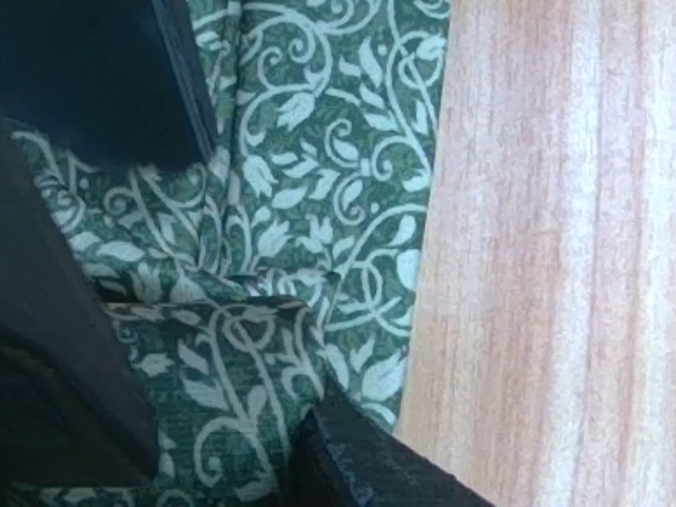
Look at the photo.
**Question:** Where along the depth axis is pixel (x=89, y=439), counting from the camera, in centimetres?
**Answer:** Roughly 8.8 cm from the viewpoint.

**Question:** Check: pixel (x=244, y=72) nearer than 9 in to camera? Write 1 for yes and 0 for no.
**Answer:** 1

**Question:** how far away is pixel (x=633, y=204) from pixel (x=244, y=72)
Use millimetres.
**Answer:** My estimate is 55 mm.

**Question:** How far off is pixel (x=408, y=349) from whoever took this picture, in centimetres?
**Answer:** 15.7 cm from the camera.

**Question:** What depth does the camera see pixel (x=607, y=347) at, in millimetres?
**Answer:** About 159 mm.

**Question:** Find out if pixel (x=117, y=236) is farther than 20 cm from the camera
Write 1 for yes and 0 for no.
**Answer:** 0

